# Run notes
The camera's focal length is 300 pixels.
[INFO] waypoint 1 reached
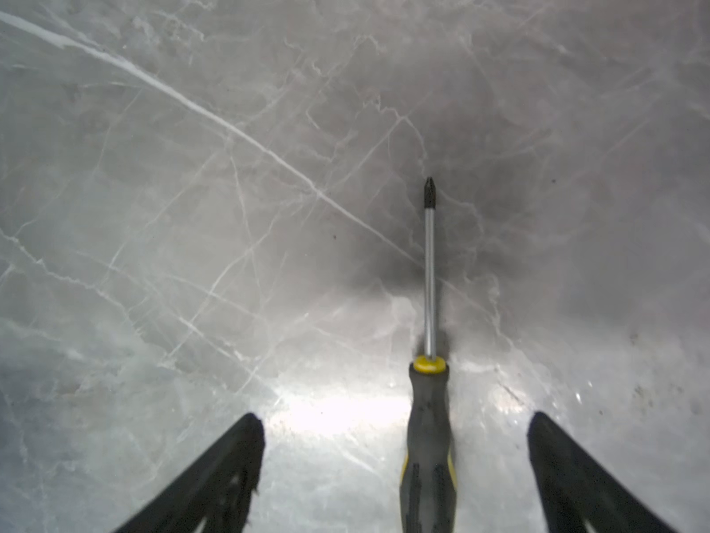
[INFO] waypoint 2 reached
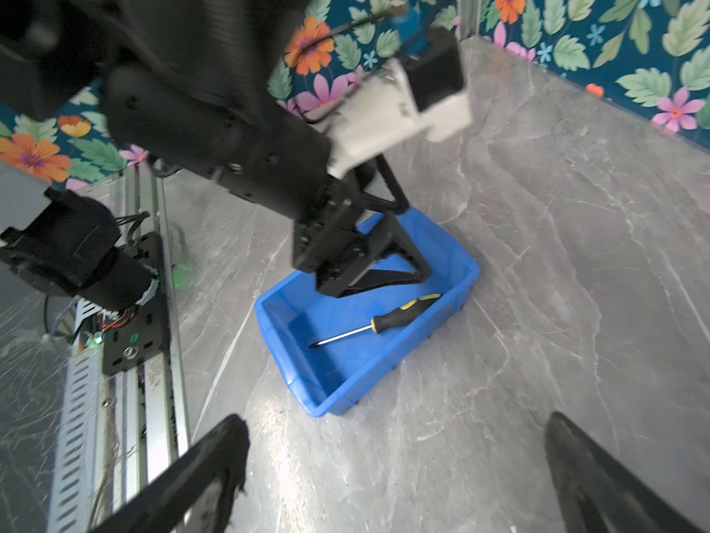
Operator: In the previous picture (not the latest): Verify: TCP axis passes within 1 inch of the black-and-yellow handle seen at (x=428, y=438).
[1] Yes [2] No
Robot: [2]
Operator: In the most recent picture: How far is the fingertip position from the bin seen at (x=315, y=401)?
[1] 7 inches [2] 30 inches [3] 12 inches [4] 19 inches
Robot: [1]
